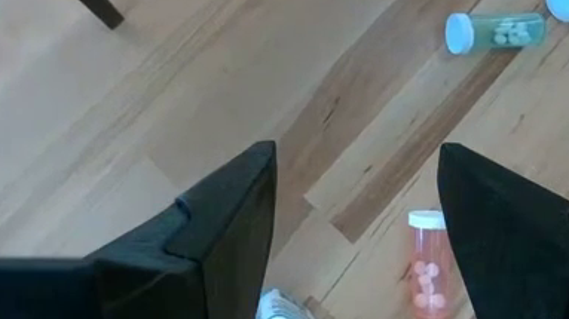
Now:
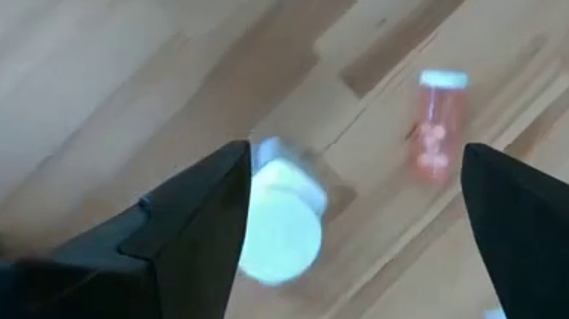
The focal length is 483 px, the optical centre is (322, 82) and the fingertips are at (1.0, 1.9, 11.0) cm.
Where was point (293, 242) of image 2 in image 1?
out of view
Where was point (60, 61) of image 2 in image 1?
[72, 226]
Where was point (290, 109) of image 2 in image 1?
[286, 260]
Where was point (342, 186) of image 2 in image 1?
out of view
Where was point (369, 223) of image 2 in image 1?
out of view
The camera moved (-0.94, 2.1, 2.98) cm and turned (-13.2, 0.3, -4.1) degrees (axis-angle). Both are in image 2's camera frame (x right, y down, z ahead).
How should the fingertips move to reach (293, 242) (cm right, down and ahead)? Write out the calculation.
Same point in image 1: out of view, so can't triangulate
Estimated depth ≈ 20.1 cm
Right of the camera = (x - centre x) · depth / focal length = (293 - 322) · 20.1 / 483 = -1.2 cm
Down from the camera = (y - centre y) · depth / focal length = (242 - 82) · 20.1 / 483 = 6.7 cm
From the fingertips = (right, down, depth) - fingertips = (-1.2, 6.7, 20.1) - (1.0, 1.9, 11.0) = (-2.2, 4.8, 9.1) cm
Between the fingers? no
